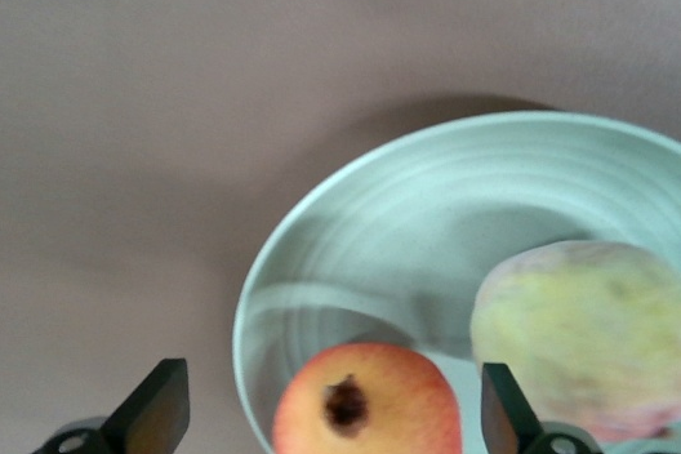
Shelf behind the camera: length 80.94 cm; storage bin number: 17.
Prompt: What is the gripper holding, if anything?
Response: It doesn't appear to be holding anything, as its jaws are apart.

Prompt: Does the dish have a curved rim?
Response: Yes, it does.

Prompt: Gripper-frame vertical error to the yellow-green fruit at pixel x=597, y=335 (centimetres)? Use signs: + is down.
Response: -1.5

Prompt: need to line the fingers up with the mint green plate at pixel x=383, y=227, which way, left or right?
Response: right

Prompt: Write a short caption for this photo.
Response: Two pieces of fruit sit on a pale green plate on a plain surface.

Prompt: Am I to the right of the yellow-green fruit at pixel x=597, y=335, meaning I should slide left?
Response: Nope

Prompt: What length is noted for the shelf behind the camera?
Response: 80.94 cm

